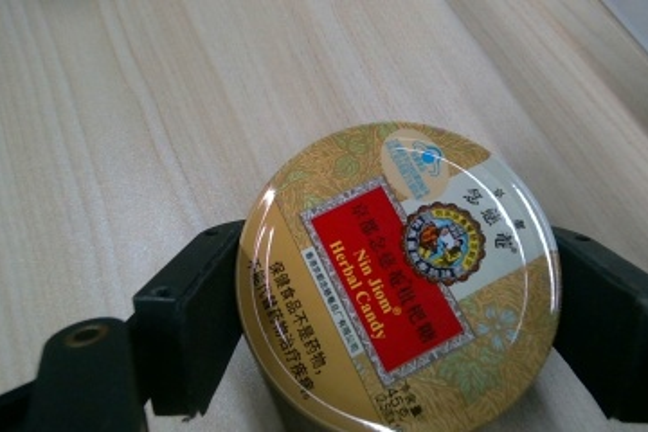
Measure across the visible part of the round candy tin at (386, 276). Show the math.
Real size ≈ 6.0 cm
Endpoints: (238, 276), (558, 276)
Size in pixels = 558 − 238 = 320 px
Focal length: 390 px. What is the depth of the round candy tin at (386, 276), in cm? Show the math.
Distance = focal length × real size / size in pixels = 390 × 6.0 / 320 = 7.3 cm
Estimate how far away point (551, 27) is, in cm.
13.1
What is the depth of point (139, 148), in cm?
12.2
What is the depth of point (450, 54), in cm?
12.9
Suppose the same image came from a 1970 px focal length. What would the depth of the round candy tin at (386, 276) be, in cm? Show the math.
Distance = focal length × real size / size in pixels = 1970 × 6.0 / 320 = 36.9 cm
